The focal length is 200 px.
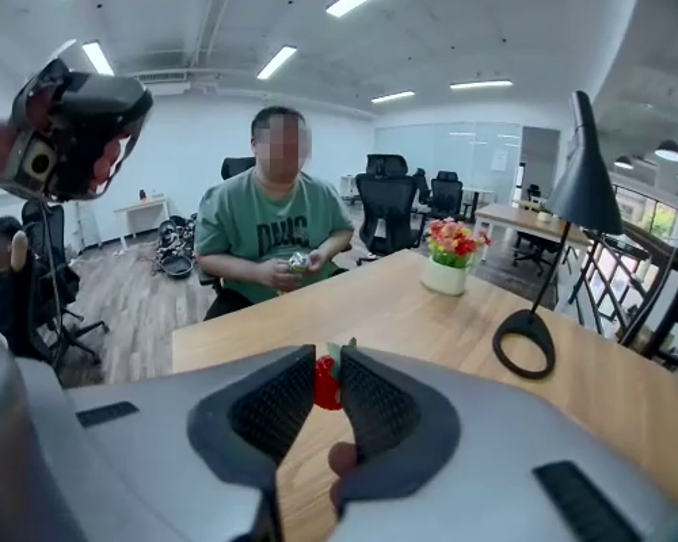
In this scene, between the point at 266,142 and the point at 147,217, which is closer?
the point at 266,142

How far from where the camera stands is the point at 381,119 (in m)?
5.080

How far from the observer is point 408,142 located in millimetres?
4818

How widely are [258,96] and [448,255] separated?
17.616 ft

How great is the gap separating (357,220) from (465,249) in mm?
3665

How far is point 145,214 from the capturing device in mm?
3031

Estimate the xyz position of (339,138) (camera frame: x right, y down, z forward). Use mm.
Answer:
(42, -3719, 5040)

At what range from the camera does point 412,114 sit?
4435 mm

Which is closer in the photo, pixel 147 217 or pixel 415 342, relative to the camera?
pixel 415 342

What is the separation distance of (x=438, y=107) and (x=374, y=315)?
5986mm

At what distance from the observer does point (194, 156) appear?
3290 mm

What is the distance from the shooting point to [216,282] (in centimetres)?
67.6

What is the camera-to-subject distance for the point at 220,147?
11.577 ft

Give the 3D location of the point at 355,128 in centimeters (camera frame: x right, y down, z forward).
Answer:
(53.8, -423.0, 518.4)

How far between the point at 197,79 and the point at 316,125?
306.6 cm

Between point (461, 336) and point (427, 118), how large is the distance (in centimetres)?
598.9

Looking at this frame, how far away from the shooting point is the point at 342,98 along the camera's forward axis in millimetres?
4355

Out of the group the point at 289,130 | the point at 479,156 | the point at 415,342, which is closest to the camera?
the point at 415,342

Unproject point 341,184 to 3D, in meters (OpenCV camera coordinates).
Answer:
(0.070, -2.484, 5.550)

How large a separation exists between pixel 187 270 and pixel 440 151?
5810 mm

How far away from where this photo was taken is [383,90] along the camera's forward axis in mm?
4335

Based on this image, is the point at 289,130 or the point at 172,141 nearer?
the point at 289,130

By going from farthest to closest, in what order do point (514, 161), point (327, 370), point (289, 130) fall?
point (514, 161)
point (289, 130)
point (327, 370)
